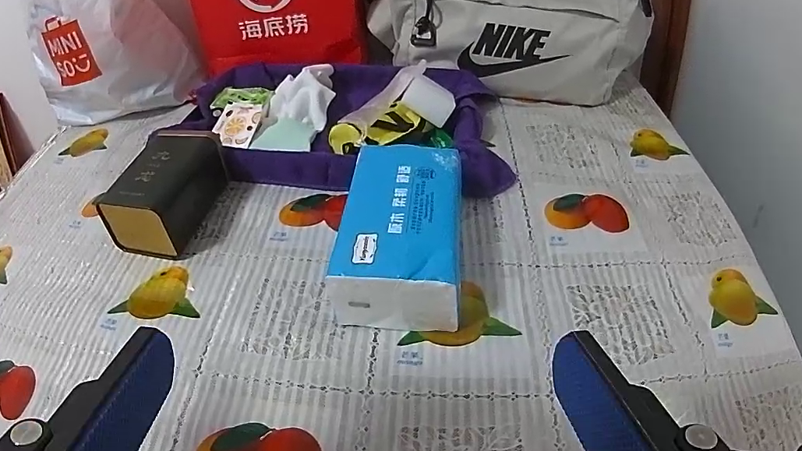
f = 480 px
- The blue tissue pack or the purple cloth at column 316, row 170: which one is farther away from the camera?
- The purple cloth, it's more distant.
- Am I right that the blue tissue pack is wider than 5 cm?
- Yes.
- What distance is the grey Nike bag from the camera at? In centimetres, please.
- Somewhere near 53.1 cm.
